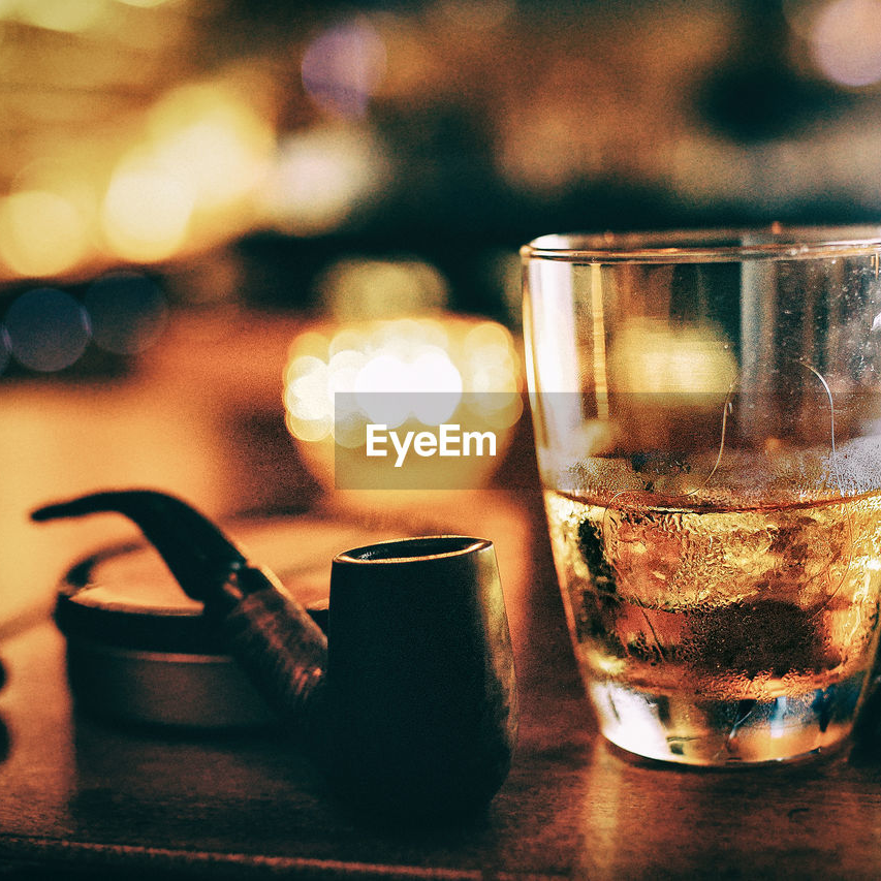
Edge to edge, how wide is the amber liquid in glass at (725,618)?
[a] 9.0 cm [b] 6.3 cm
[b]
How far away does the amber liquid in glass at (725,618) sit from the point where this was shot?
[a] 24.3 cm [b] 14.1 cm
[a]
Find the true width of the smoking pipe at (377,664).
[a] 14.7 cm [b] 8.2 cm [c] 26.2 cm [d] 4.6 cm
[d]
How far from the camera would you say the smoking pipe at (377,664) is?
[a] 23.1 cm [b] 39.9 cm
[a]
